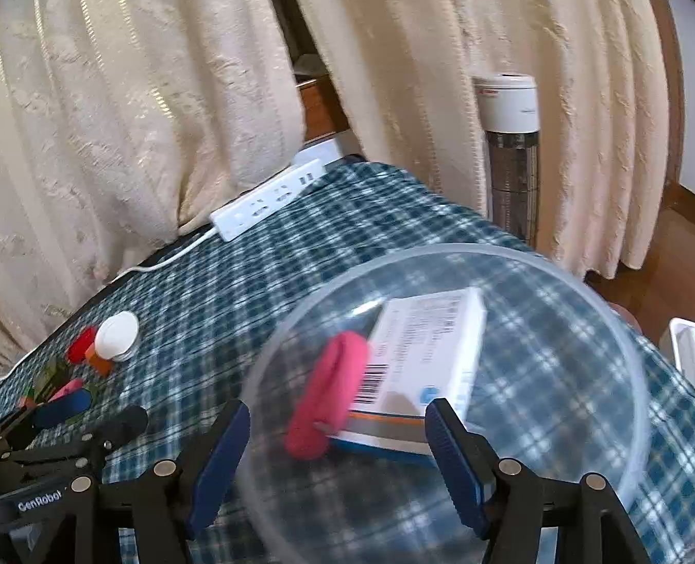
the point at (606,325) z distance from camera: 132 millimeters.
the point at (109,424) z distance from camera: 125 millimeters.
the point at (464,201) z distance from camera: 510 millimeters.
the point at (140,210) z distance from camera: 398 millimeters.
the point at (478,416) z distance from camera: 152 millimeters.
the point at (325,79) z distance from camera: 456 millimeters.
